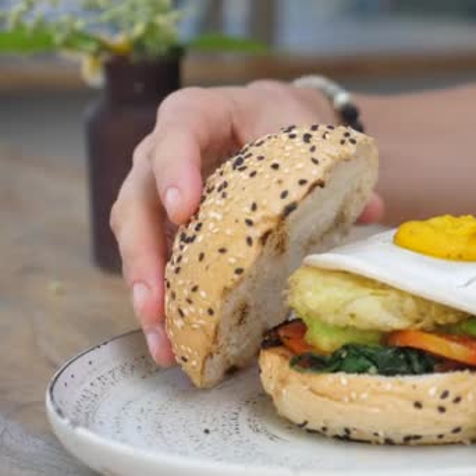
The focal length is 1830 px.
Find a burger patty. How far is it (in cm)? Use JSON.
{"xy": [363, 302], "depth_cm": 63.9}
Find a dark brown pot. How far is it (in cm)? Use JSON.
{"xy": [121, 138], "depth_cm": 93.4}
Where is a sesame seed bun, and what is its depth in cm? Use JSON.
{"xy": [393, 401], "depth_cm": 61.6}
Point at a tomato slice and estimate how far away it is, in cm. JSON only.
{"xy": [469, 345], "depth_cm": 63.4}
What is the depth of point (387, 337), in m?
0.65
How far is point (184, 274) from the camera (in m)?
0.66
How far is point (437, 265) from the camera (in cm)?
63.3
